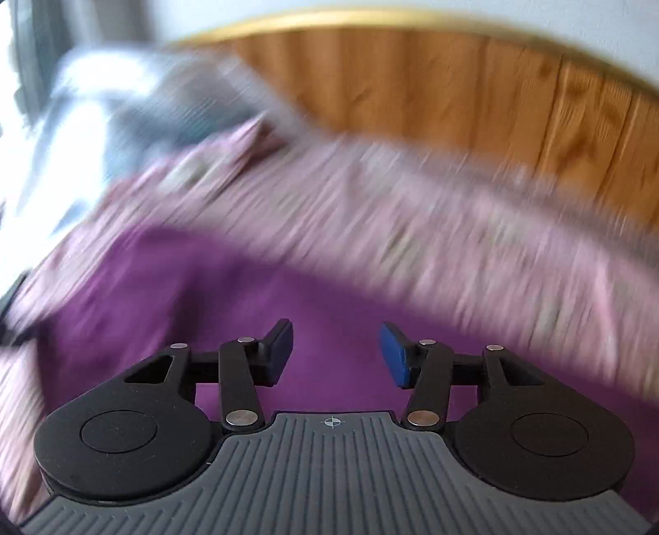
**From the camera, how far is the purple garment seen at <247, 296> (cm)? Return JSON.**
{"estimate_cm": 27.8}

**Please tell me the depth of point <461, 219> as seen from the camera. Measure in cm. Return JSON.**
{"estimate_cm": 30.5}

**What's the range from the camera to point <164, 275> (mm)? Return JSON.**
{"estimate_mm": 306}

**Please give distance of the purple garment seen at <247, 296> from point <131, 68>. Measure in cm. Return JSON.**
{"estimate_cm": 52.6}

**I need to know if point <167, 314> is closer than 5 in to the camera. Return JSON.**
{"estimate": false}

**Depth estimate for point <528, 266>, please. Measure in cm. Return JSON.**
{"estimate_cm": 25.7}

